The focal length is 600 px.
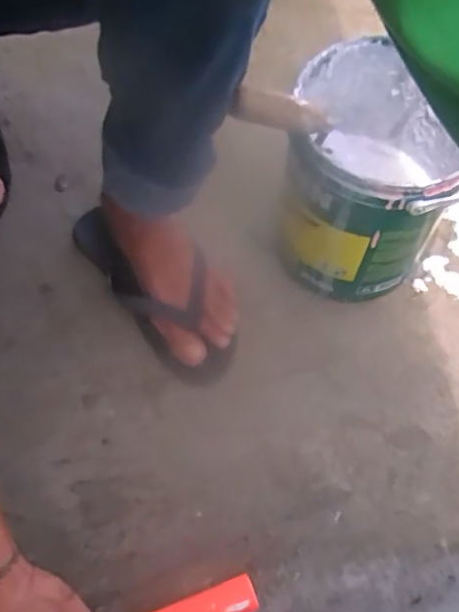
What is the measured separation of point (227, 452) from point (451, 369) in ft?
0.841

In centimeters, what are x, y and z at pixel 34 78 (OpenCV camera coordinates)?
(-24.4, -28.3, 77.3)

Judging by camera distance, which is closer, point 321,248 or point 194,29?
point 194,29

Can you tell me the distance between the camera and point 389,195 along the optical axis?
0.492m

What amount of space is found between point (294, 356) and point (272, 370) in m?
0.028

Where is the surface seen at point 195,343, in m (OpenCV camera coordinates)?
(-0.034, 0.038, 0.598)

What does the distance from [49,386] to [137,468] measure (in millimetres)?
136

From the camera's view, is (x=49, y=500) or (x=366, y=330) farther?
(x=366, y=330)

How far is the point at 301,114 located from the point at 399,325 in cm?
28.1

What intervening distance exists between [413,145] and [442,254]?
0.131m

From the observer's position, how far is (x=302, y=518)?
558 millimetres

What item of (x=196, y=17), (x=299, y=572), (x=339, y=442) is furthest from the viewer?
(x=339, y=442)

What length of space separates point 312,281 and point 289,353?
0.271 ft

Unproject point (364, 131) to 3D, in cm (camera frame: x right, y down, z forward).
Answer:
(14.8, -19.0, 65.8)

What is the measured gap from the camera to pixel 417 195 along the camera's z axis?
49.4cm

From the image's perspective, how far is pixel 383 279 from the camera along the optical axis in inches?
25.05

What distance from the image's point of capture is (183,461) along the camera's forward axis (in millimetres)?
583

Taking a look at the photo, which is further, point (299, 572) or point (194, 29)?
point (299, 572)

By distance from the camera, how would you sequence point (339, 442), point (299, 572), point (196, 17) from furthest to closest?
point (339, 442) → point (299, 572) → point (196, 17)

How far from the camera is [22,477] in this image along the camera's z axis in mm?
584

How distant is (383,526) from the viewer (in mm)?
553

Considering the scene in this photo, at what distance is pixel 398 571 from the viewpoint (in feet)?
1.757

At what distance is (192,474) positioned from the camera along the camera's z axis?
577 millimetres
